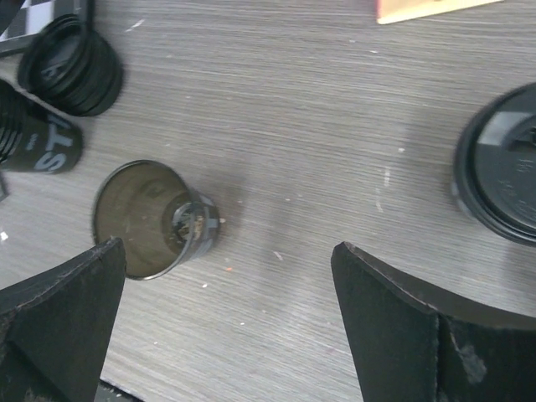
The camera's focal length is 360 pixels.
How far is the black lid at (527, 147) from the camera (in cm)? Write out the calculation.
Actual span ≈ 8.2 cm
Endpoints: (527, 85), (527, 243)
Span in the image = 243 - 85 = 158 px
Distance from the camera = focal length * actual span / span in the image = 360 * 8.2 / 158 = 18.7 cm
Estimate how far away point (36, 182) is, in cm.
42.6
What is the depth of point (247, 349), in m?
0.326
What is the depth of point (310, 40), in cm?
33.5
